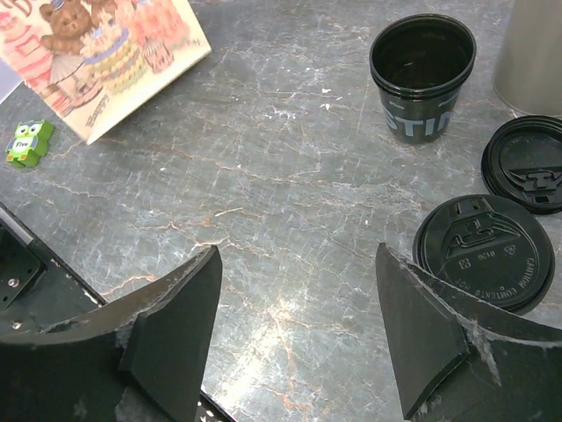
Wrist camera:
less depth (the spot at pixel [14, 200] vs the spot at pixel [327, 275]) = The spot at pixel [327, 275]
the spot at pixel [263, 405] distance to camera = 34.4 cm
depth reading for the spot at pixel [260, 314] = 37.9 cm
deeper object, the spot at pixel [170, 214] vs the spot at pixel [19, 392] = The spot at pixel [170, 214]
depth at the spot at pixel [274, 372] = 35.3 cm
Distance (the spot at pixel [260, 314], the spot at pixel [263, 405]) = 8.2 cm
